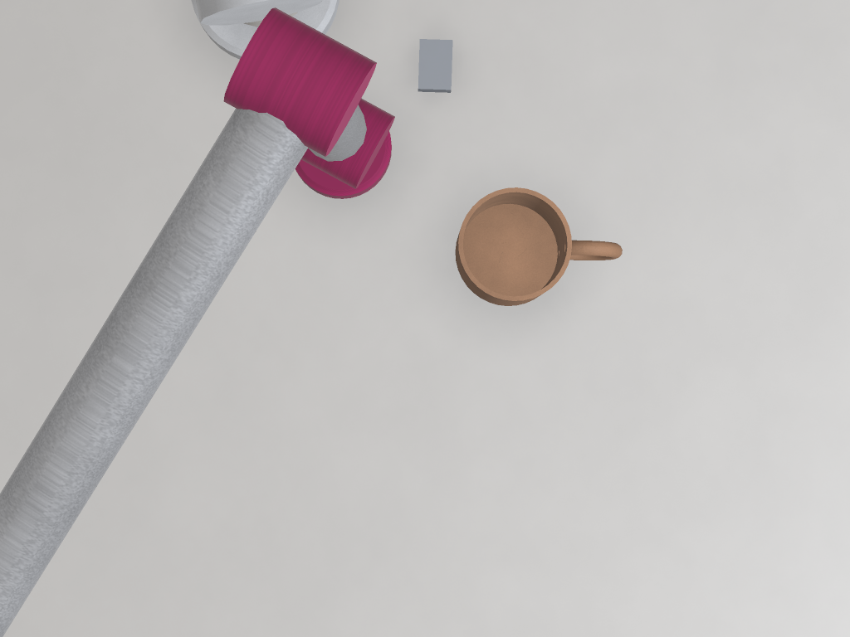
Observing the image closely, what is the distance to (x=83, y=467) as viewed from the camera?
1328 mm

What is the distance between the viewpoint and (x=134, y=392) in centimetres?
131.6

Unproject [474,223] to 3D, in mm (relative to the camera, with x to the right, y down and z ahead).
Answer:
(34, -65, 1788)

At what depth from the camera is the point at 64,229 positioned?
1.790 metres

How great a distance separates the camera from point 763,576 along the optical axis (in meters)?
1.787

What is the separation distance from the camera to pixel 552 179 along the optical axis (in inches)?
70.59

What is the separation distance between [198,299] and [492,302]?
1.619ft

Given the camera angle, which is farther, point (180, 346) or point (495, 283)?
point (495, 283)

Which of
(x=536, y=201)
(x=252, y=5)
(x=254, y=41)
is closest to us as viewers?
(x=254, y=41)

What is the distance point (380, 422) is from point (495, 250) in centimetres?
14.2

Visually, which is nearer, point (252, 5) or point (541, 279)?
point (252, 5)

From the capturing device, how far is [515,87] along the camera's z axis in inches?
70.64

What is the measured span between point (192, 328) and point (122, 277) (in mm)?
485

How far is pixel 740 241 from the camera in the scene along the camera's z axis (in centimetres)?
179.3

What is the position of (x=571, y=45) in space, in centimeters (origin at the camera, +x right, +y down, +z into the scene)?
(10.1, -18.9, 179.5)

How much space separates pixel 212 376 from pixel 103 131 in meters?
0.185

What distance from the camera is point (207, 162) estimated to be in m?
1.287
